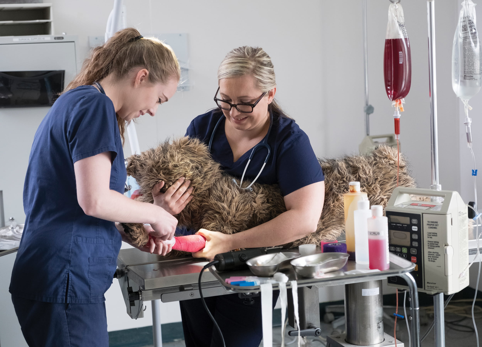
Quick one: depth of the blood bag at x=396, y=55?
Answer:
2.0 m
How much farther off is the blue stethoscope at x=253, y=152 than the bottle with pink liquid at x=378, y=239?
Answer:
0.4 m
distance camera the baxter infusion pump at x=429, y=239
Answer:
1.8 m
Estimate depth: the metal bowl at x=319, y=263.
Answer:
1.6 m
distance camera pixel x=60, y=297
Answer:
1.6 m
For pixel x=108, y=211 and pixel x=158, y=176, whose distance to the camera is larger?
Answer:
Pixel x=158, y=176
How far is the baxter infusion pump at x=429, y=239 away from the bottle with pink liquid at x=378, y=239?
Answer:
0.2 m
What's the z-distance of pixel x=302, y=201 from the camera?
Answer:
1.9 m
